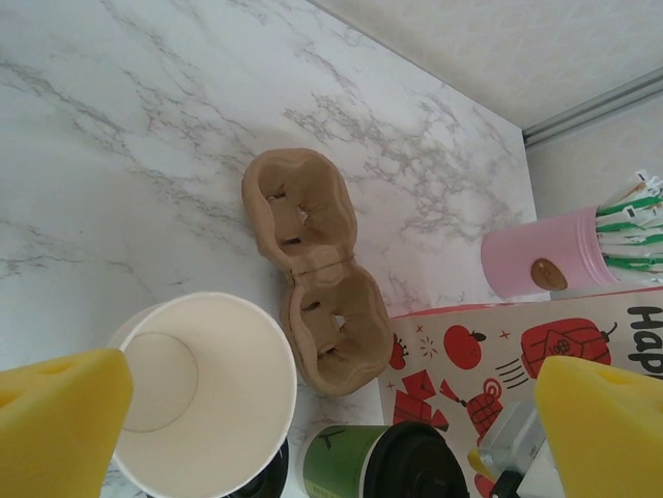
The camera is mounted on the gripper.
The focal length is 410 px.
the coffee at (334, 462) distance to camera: 314 mm
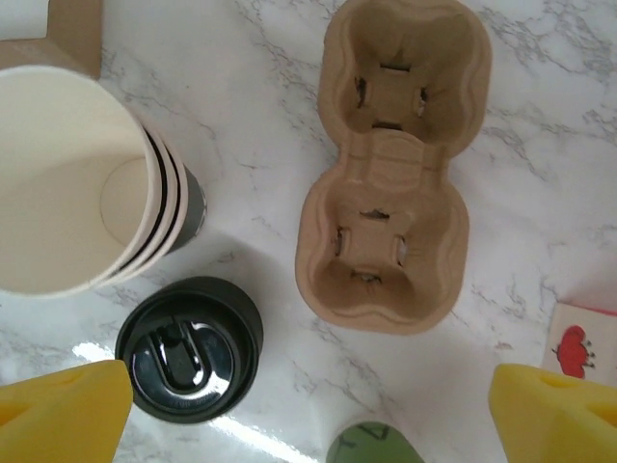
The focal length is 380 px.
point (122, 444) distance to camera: 283 mm
